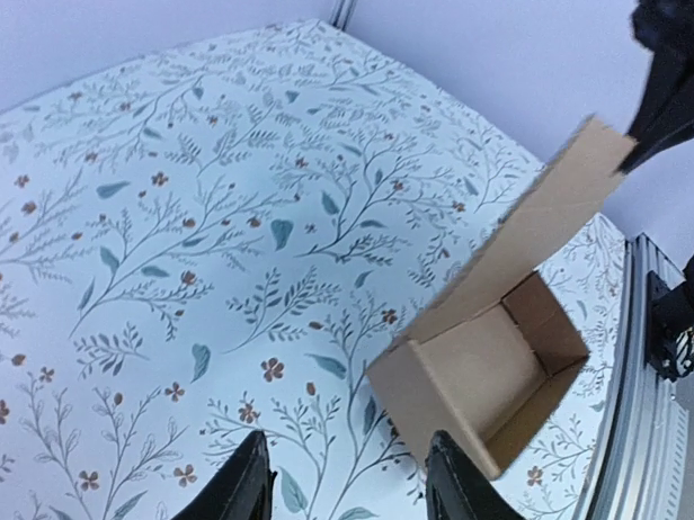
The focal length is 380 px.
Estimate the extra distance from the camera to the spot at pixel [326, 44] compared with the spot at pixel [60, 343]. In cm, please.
Approximately 37.5 centimetres.
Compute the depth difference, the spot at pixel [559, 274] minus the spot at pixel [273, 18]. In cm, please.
Approximately -16.3 centimetres.
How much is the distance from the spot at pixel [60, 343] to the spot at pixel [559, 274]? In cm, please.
Approximately 49.4 centimetres.
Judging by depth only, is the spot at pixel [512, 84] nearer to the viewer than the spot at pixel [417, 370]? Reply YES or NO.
NO.
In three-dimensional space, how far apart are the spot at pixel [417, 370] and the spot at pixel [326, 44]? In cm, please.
Approximately 57.7 centimetres.
